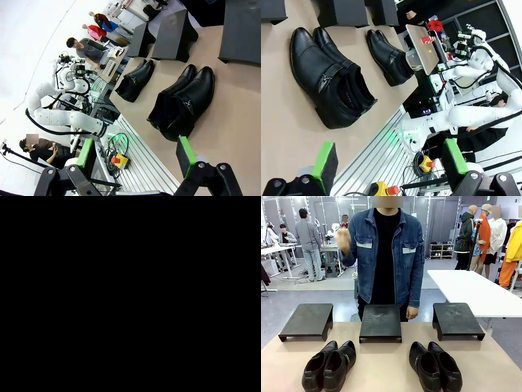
1. How far back from the lens is the emergency-stop box seen at (x=380, y=192)?
26.6 inches
2. Could you tell me how far apart the surface at (x=306, y=181) and the emergency-stop box seen at (x=380, y=192) really are?
25.8 inches
3. If I'm looking through this camera, how far away is the surface at (x=348, y=92)?
17.6 inches
4. Along the viewing direction, how far away is the surface at (x=279, y=157)?
12.6 inches
5. More than 11 inches between the camera and the surface at (x=302, y=75)? Answer yes or no.
Yes
